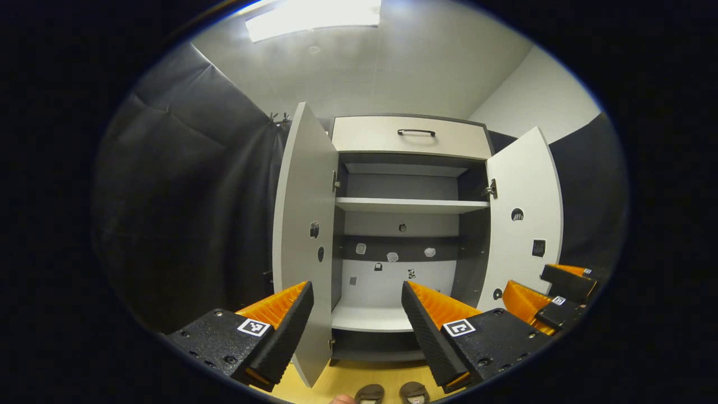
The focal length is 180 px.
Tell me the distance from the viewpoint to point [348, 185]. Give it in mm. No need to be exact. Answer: 738 millimetres
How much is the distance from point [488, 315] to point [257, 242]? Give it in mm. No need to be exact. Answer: 881 millimetres
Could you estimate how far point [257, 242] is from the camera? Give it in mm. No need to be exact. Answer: 737 millimetres
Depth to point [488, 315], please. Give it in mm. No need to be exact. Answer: 61 millimetres
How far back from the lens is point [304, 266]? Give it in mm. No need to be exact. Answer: 321 millimetres
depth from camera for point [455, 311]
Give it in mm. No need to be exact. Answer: 84 millimetres
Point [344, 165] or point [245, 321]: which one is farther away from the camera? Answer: Point [344, 165]
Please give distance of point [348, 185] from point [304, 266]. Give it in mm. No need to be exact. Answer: 479 millimetres
